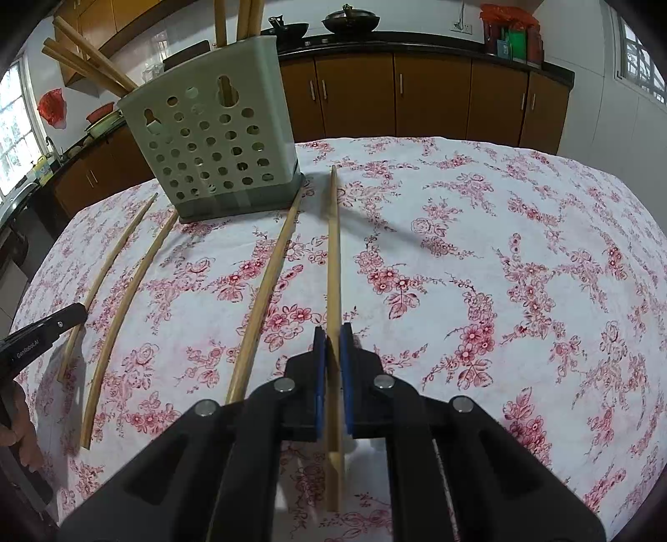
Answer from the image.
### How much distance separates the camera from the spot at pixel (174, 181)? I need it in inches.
7.5 inches

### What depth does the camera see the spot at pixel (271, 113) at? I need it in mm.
149 millimeters

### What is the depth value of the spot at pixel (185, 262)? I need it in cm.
18.6 centimeters

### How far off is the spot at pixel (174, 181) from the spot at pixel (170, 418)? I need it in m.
0.193 meters

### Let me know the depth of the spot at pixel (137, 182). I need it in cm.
140.0 centimeters

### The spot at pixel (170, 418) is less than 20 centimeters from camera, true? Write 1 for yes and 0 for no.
1

